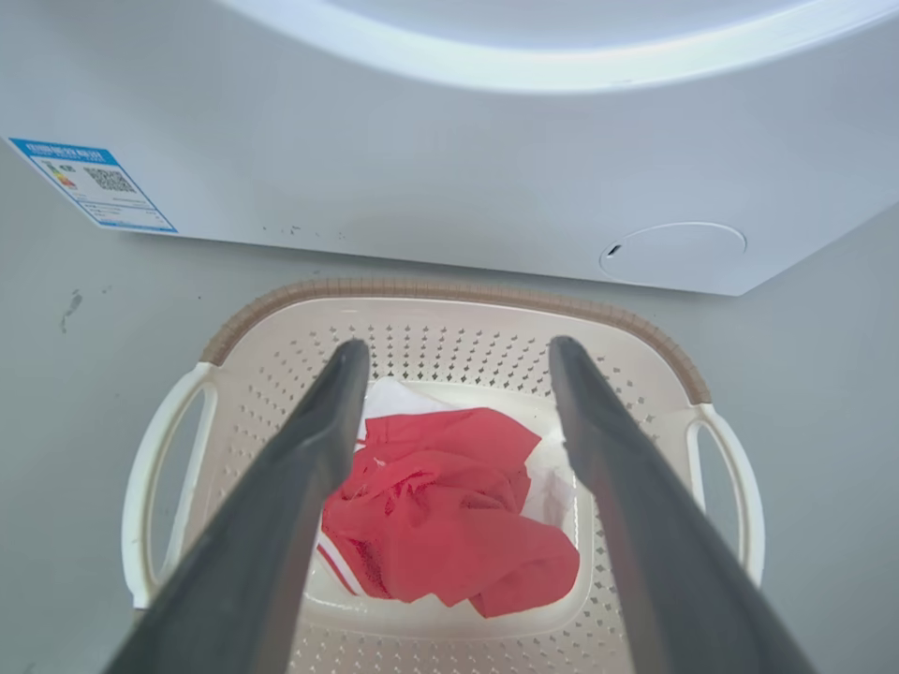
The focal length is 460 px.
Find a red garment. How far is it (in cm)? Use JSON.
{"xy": [429, 532], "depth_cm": 26.4}
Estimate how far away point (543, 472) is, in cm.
39.0
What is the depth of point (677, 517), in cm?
6.2
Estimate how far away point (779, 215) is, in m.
0.324
